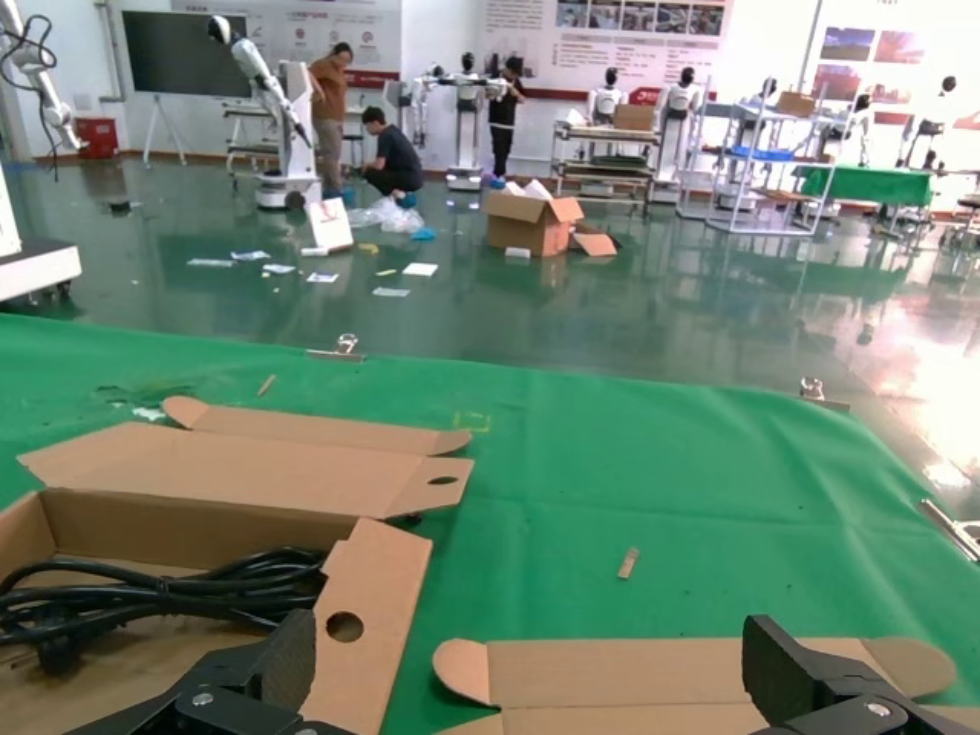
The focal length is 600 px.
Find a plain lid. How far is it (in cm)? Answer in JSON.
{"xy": [216, 420], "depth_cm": 58.6}
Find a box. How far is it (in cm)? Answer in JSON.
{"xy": [529, 222], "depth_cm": 410.2}
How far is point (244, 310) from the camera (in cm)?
300.3
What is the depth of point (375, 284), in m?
3.483
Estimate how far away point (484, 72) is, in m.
5.486
